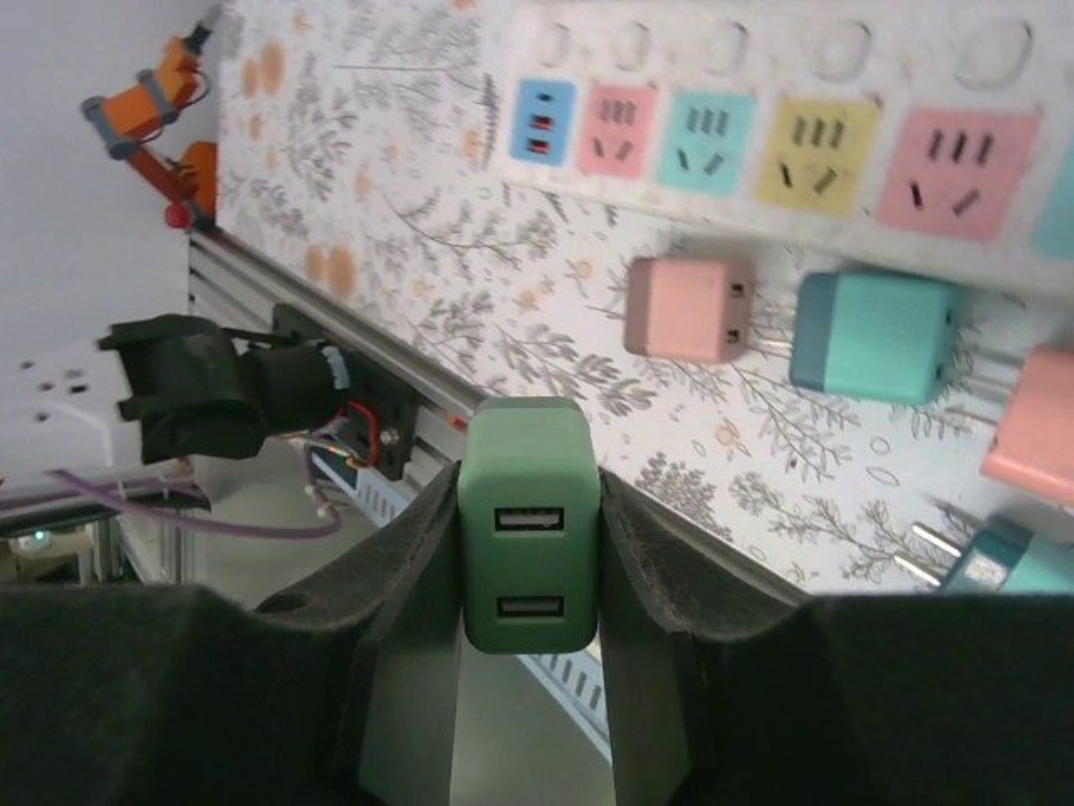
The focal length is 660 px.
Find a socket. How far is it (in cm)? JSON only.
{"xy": [960, 160], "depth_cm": 18.6}
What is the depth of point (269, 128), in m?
0.534
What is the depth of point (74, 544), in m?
1.170
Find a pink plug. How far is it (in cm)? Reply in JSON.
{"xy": [1031, 454], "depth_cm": 18.6}
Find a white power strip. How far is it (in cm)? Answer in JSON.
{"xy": [881, 133], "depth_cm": 19.9}
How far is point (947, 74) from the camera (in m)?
0.185
